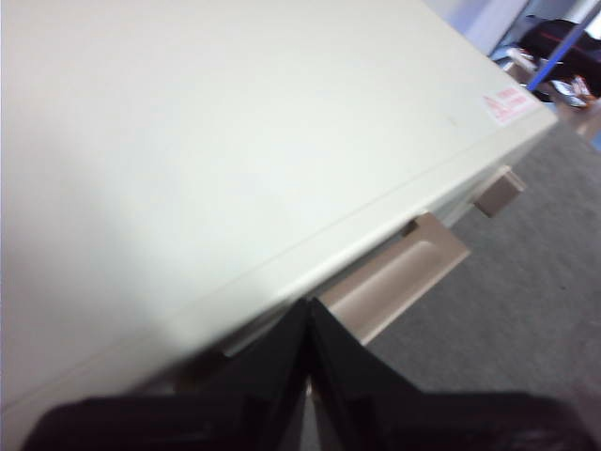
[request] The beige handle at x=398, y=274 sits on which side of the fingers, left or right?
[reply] Going by the photo, right.
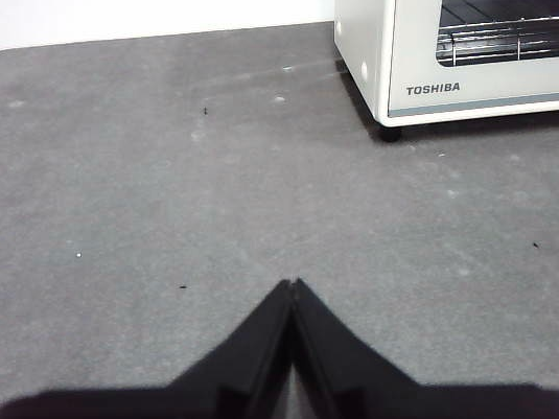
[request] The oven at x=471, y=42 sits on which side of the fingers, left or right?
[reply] Going by the photo, right.
